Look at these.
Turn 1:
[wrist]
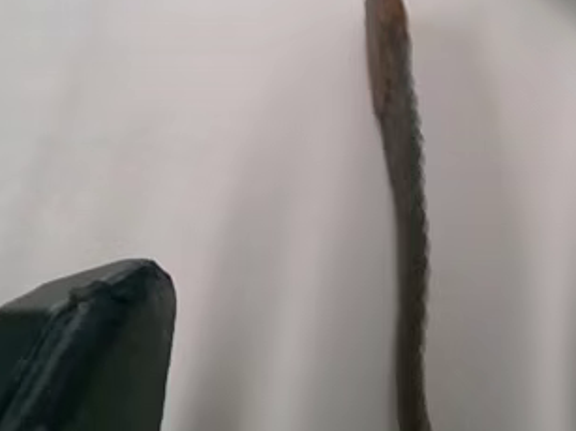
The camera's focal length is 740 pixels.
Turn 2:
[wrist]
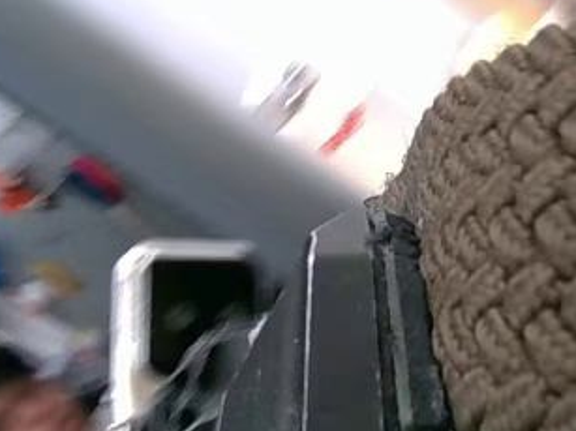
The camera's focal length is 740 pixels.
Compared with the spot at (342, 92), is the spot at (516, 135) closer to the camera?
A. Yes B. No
A

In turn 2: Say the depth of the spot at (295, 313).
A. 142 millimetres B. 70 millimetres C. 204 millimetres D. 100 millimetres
B

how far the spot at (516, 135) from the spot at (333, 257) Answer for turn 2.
22 millimetres

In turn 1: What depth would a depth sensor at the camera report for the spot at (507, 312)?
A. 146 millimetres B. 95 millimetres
A

